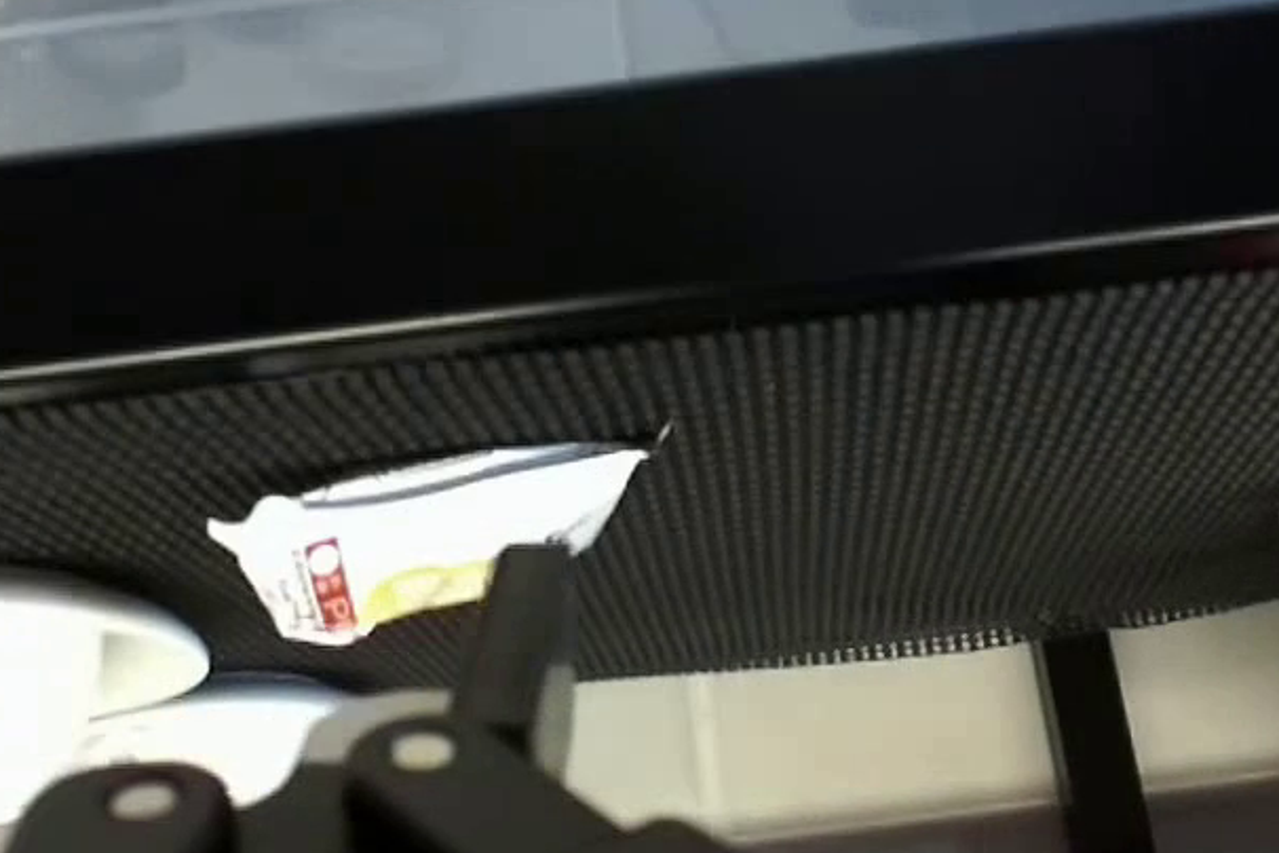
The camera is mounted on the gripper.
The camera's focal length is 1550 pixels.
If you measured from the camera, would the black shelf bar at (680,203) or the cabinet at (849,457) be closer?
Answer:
The black shelf bar.
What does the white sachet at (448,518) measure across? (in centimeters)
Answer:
3.4 centimeters.
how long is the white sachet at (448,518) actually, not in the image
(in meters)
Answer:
0.081 meters.
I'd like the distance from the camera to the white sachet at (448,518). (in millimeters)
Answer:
332 millimeters.
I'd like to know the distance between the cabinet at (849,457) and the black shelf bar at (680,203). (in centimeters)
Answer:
10.3 centimeters.
